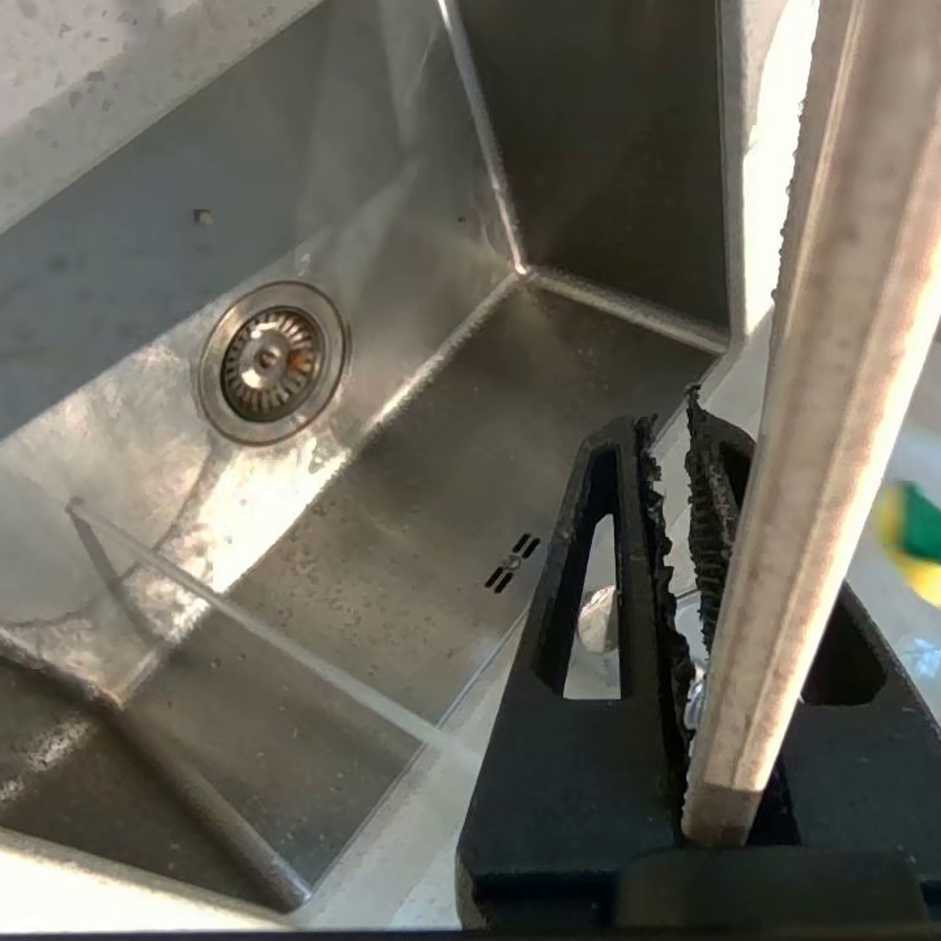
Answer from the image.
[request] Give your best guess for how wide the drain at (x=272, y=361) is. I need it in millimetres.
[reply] The drain at (x=272, y=361) is approximately 114 millimetres in width.
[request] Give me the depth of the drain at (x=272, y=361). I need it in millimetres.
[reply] In this image, the depth of the drain at (x=272, y=361) is roughly 569 millimetres.
